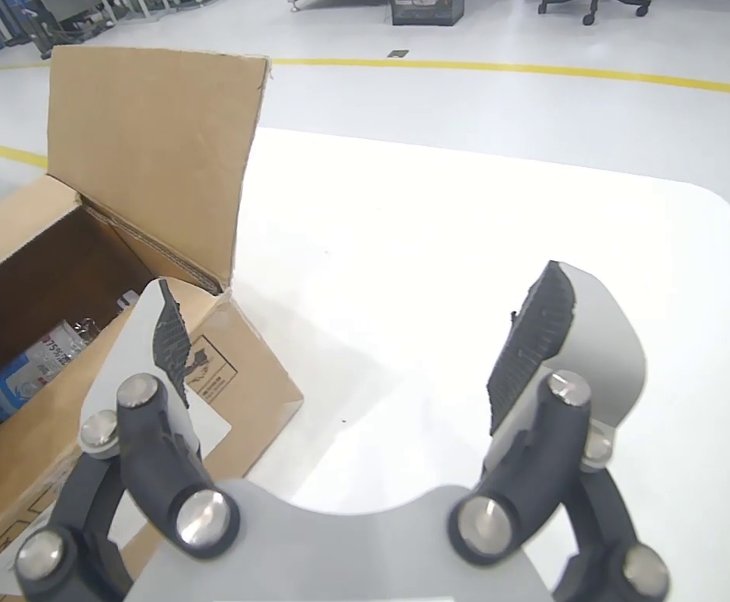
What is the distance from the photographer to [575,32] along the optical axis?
6.501ft

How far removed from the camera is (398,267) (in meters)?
0.411

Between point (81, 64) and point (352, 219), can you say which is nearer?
point (81, 64)

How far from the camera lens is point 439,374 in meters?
0.336

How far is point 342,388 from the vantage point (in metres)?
0.342

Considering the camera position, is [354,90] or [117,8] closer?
[354,90]

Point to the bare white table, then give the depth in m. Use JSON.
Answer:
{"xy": [451, 238], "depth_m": 0.423}

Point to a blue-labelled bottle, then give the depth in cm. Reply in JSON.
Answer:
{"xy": [24, 370], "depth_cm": 32.1}

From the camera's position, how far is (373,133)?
165.8 cm

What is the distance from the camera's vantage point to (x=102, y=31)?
151.57 inches

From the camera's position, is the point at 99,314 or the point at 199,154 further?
the point at 99,314

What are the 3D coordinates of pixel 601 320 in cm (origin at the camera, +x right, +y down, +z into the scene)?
(5.1, 0.4, 8.2)

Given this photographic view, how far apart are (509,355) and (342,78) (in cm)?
234.0

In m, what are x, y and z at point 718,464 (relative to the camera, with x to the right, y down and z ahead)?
(0.254, 0.119, 0.263)

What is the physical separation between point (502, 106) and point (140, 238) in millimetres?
1795

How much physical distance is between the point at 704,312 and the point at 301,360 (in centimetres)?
37.5

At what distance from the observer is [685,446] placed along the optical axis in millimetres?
274

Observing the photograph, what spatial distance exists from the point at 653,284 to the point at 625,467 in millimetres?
179

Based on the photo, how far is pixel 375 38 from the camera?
2.334 meters
